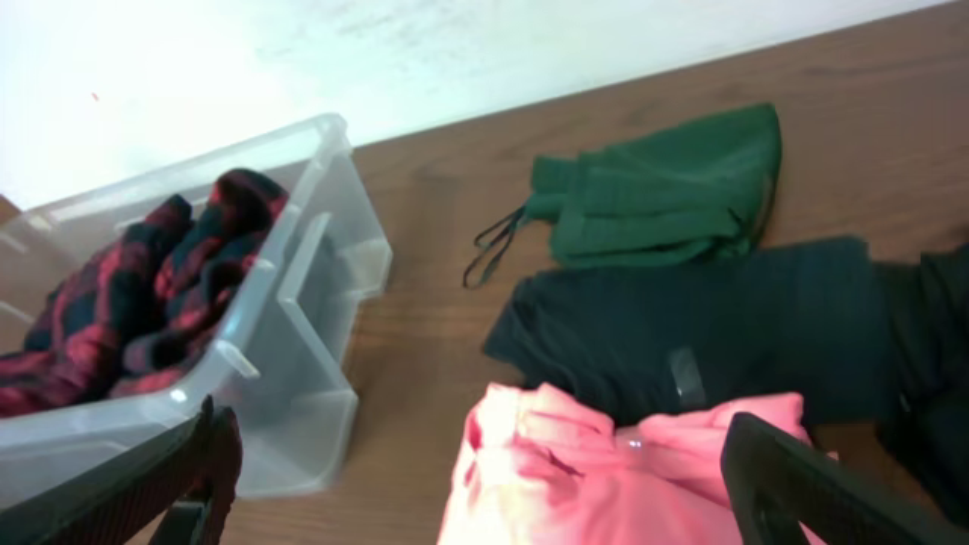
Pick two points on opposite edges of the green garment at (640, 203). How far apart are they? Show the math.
Real span ≈ 14.9 cm
Endpoints: (555, 223), (776, 173)
Apparent span = √((776 − 555)² + (223 − 173)²) = 227 px
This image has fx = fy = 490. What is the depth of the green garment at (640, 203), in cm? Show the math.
Distance = focal length × real span ÷ apparent span = 490 × 14.9 ÷ 227 = 32.2 cm
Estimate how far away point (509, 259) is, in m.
0.412
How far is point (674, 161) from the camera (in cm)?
35.7
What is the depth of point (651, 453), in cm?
23.1
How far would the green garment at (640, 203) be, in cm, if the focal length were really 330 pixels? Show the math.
Distance = focal length × real span ÷ apparent span = 330 × 14.9 ÷ 227 = 21.7 cm
